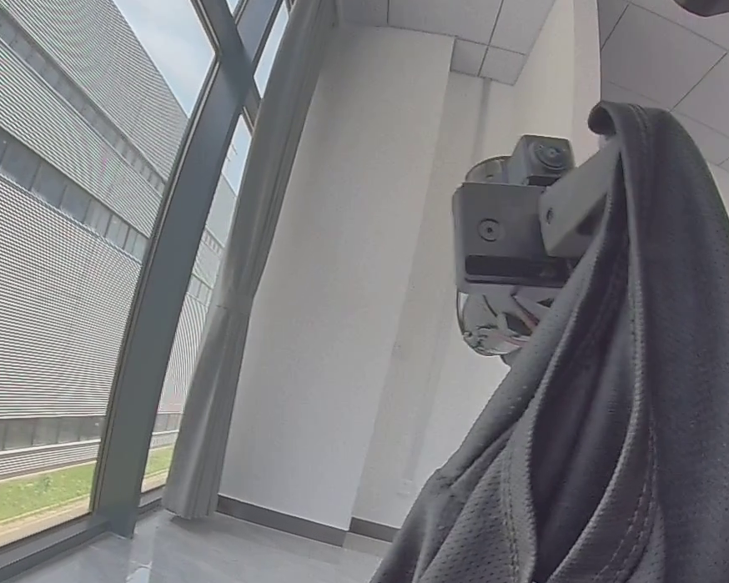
In this image, the depth of the spot at (72, 442) is roughly 1018 mm.
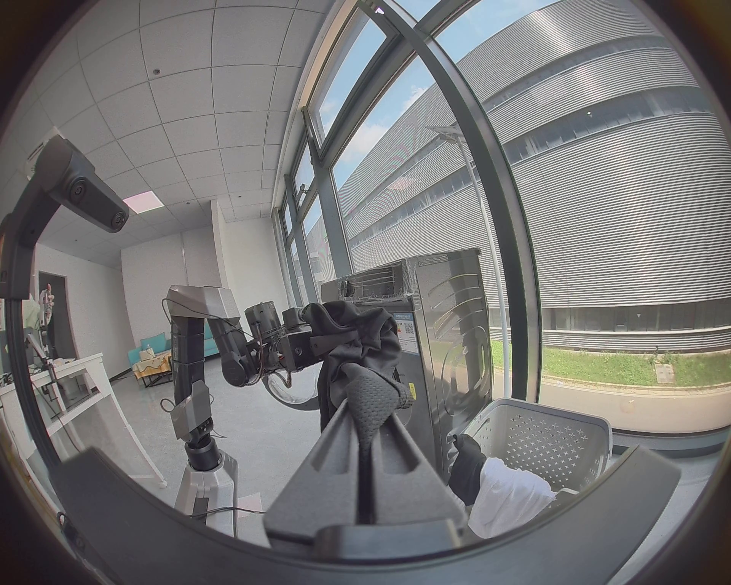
In this image, the depth of the spot at (231, 210) is roughly 3618 mm.
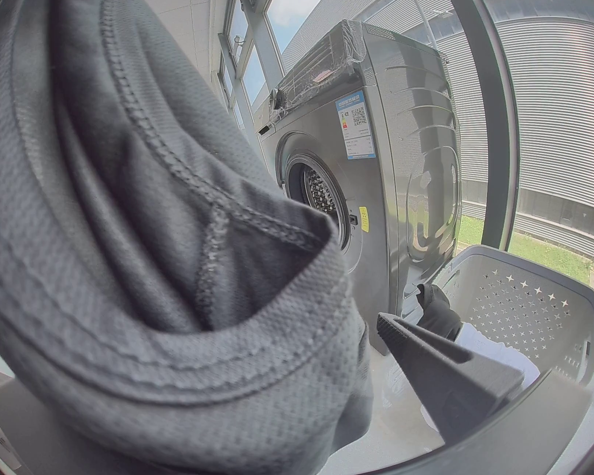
In this image, the depth of the spot at (401, 85) is roughly 251 mm.
